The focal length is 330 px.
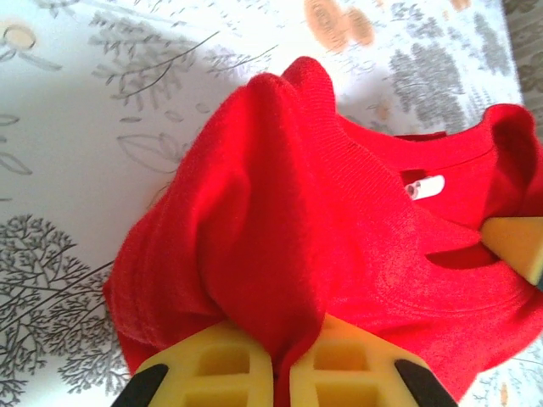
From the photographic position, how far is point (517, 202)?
189mm

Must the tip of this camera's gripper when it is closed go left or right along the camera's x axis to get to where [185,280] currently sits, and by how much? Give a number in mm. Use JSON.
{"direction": "left", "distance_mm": 23}

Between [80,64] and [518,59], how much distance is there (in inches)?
27.66

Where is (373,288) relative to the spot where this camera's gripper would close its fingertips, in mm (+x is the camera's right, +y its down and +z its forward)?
(31, -6, 15)

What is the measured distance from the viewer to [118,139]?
12.8cm

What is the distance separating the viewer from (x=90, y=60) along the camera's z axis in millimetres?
126

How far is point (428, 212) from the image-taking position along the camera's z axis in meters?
0.164

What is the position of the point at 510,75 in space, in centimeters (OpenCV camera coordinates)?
(36.7, -20.1, 50.8)

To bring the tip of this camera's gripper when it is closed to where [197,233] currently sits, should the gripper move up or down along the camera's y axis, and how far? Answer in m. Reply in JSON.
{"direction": "up", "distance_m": 0.027}

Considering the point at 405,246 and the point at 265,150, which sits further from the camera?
the point at 405,246

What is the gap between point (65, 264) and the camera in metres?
0.111

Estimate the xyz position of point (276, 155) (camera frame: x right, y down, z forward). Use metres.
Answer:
(0.000, -0.012, 0.079)

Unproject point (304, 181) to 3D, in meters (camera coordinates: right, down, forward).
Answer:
(0.007, -0.005, 0.077)

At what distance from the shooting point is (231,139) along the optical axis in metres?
0.081

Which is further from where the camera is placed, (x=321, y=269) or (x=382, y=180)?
(x=382, y=180)

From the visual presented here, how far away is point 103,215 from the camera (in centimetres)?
12.1

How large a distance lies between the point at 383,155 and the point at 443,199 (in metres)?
0.050

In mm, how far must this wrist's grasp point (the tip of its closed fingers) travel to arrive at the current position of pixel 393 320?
54

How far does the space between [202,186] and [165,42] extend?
0.102 metres

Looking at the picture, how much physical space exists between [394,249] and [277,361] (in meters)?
0.057

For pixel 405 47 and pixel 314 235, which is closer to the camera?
pixel 314 235

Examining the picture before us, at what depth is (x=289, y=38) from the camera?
200mm

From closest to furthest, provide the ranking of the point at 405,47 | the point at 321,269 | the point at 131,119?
1. the point at 321,269
2. the point at 131,119
3. the point at 405,47

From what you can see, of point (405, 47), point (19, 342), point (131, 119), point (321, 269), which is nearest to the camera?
point (321, 269)

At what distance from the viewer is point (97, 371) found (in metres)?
0.112

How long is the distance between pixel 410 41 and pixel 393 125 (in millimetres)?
103

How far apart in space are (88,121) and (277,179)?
8.7 centimetres
